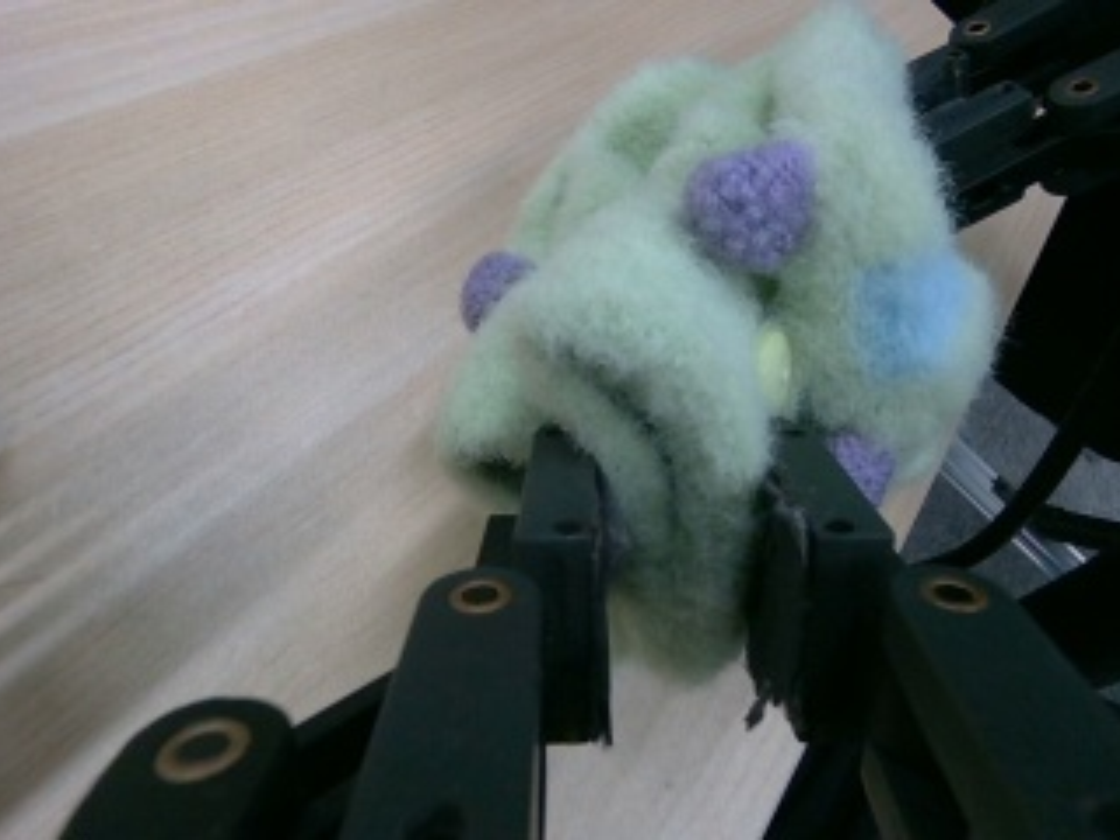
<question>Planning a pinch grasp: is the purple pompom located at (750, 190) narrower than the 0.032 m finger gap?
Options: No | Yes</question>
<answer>Yes</answer>
